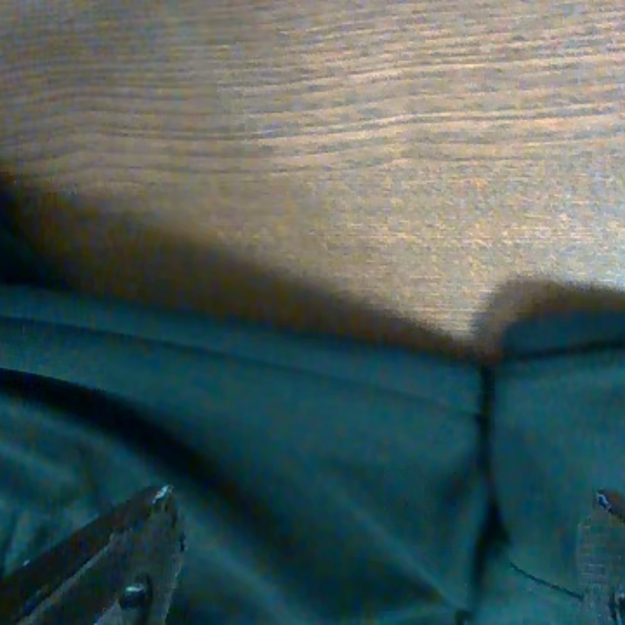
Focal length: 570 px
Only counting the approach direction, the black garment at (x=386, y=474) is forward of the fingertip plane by 13 centimetres.
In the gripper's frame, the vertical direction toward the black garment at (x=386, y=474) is down.
